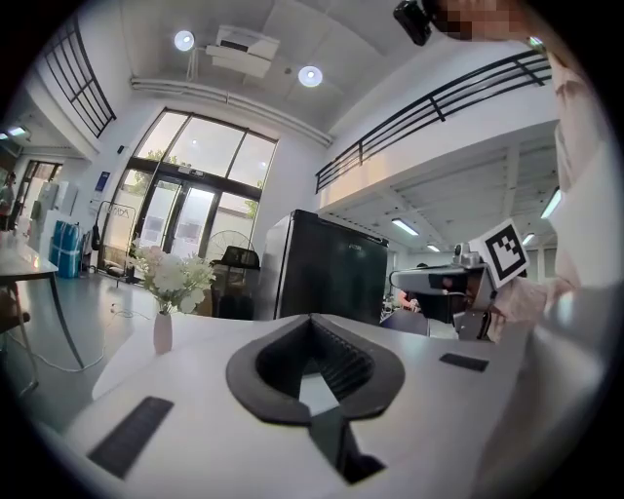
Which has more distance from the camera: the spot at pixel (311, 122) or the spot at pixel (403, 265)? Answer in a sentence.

The more distant is the spot at pixel (403, 265).

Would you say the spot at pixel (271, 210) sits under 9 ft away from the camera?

nope

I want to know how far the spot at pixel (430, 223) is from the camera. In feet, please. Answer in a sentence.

I'd say 10.3 ft.

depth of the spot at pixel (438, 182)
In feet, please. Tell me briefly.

5.9 ft.

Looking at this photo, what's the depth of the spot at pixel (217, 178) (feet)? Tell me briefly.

About 9.6 ft.

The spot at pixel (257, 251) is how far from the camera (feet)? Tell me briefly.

Estimated at 10.4 ft.

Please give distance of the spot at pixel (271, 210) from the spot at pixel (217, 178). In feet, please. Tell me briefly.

Just about 4.9 ft.

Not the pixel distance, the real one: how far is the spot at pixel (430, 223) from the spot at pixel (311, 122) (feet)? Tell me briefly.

Estimated: 14.6 ft.

